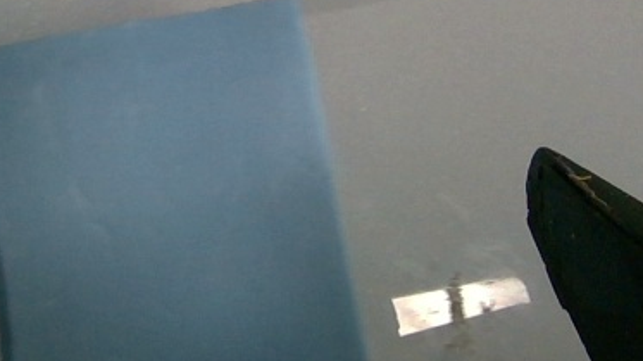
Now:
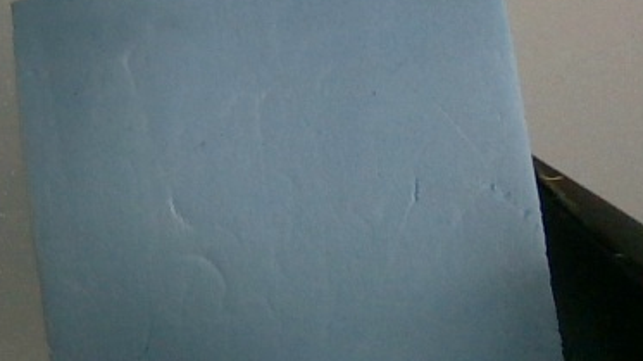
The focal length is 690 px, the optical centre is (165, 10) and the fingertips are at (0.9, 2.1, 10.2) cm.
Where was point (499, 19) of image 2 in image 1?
[301, 45]
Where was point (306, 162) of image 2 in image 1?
[167, 154]
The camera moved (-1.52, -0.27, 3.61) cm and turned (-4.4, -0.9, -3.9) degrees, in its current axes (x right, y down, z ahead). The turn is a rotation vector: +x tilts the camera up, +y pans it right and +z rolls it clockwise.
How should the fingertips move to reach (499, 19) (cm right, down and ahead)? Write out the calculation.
Same point in image 1: (301, 45)
Lens distortion: small
Without the rotation = (301, 45) rotated by (4.4, 0.9, 3.9) degrees = (311, 2)
Disparity in x = 311 - 499 = -188 px
Pixels from centre = 311 - 165 = 146 px
Depth = (focal length * move right - pixels from centre * move ahead) / disparity = (690 * (-1.52) - 146 * 3.61) / (-188) = (-1048.8 - 527.06) / (-188) = -1575.86 / (-188) = 8.4 cm
Right of the camera = (x - centre x) * depth / focal length = (499 - 165) * 8.4 / 690 = 4.1 cm
Down from the camera = (y - centre y) * depth / focal length = (19 - 10) * 8.4 / 690 = 0.1 cm
Offset = (right, down, depth) - fingertips = (4.1, 0.1, 8.4) - (0.9, 2.1, 10.2) = (3.2, -2.0, -1.8) cm
If I closed now, would that point be between the fingertips? no
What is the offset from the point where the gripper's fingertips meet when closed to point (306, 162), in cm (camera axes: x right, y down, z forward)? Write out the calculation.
Same point in image 1: (167, 154)
Lens distortion: small
Without the rotation = (167, 154) rotated by (4.4, 0.9, 3.9) degrees = (170, 100)
Disparity in x = 170 - 306 = -136 px
Pixels from centre = 170 - 165 = 5 px
Depth = (focal length * move right - pixels from centre * move ahead) / disparity = (690 * (-1.52) - 5 * 3.61) / (-136) = (-1048.8 - 18.05) / (-136) = -1066.85 / (-136) = 7.8 cm
Right of the camera = (x - centre x) * depth / focal length = (306 - 165) * 7.8 / 690 = 1.6 cm
Down from the camera = (y - centre y) * depth / focal length = (162 - 10) * 7.8 / 690 = 1.7 cm
Offset = (right, down, depth) - fingertips = (1.6, 1.7, 7.8) - (0.9, 2.1, 10.2) = (0.7, -0.4, -2.4) cm
If I closed now, would that point be between the fingertips? maybe
